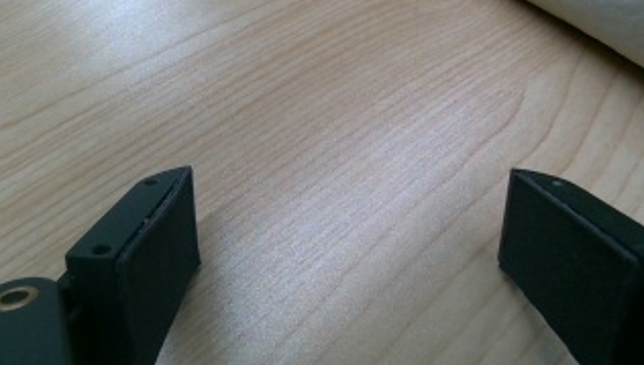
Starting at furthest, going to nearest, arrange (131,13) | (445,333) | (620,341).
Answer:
1. (131,13)
2. (445,333)
3. (620,341)

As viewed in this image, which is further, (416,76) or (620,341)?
(416,76)

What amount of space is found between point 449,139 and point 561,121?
0.108 feet

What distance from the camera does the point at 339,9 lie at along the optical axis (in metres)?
0.143

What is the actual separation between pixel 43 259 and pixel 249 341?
53mm

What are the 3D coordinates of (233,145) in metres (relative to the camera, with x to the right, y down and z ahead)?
(-0.024, -0.010, 0.117)

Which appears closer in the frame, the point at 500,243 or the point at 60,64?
the point at 500,243

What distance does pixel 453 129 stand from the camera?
0.119 meters

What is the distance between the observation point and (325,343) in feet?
0.309

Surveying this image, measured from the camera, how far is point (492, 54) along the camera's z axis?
134 mm

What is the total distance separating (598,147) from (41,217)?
0.143m

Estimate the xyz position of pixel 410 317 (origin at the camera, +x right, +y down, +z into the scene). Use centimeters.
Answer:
(1.9, 2.9, 9.6)

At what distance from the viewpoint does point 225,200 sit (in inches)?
4.32

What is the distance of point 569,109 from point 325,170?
7.2 cm

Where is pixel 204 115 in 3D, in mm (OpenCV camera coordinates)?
(-33, -19, 122)

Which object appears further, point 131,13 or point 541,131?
point 131,13

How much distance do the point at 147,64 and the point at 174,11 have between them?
0.077 ft

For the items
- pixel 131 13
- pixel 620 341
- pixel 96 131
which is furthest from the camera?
pixel 131 13

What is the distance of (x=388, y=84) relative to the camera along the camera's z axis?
127mm

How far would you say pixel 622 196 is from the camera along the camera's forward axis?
111mm

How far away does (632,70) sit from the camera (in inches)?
5.19

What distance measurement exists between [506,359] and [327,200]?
52 mm

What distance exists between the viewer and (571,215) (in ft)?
0.233
